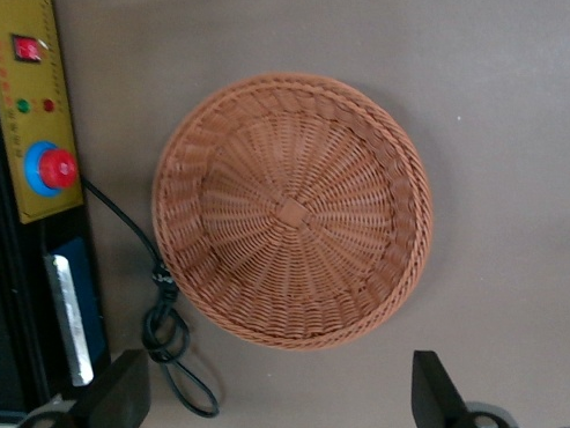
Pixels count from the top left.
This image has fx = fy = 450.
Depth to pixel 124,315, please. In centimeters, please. 59.6 centimeters
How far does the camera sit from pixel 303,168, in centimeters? 48.1 centimeters
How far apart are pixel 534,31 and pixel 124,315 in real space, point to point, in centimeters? 57.5 centimeters
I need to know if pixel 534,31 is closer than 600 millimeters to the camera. Yep
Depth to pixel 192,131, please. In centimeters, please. 46.1 centimeters
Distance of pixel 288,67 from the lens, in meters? 0.477 meters
